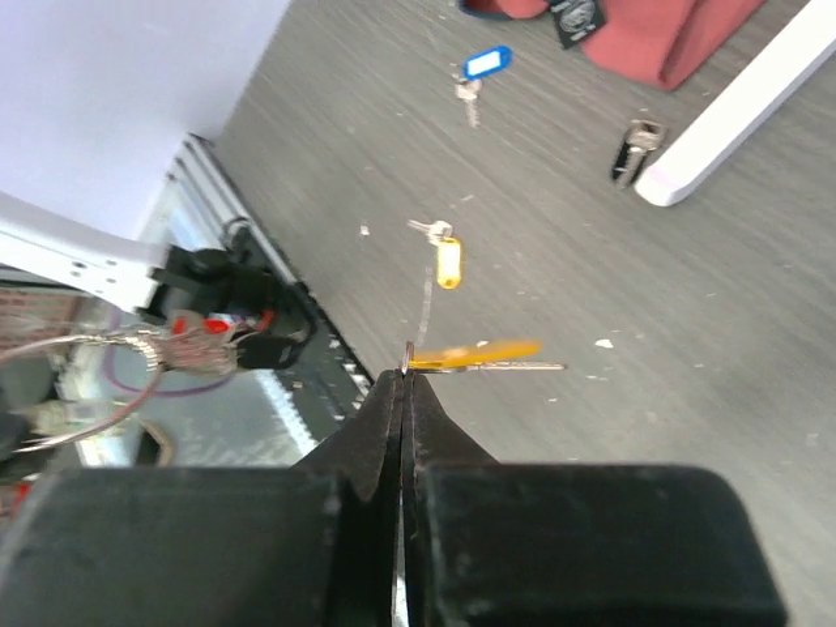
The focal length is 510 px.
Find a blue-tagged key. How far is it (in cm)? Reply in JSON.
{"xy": [494, 59], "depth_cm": 47.2}
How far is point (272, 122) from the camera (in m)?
0.663
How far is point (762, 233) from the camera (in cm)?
34.6
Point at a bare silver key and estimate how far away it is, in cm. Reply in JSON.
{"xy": [645, 136], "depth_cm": 39.0}
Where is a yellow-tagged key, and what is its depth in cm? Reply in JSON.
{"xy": [448, 251], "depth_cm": 48.9}
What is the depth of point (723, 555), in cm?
3.1
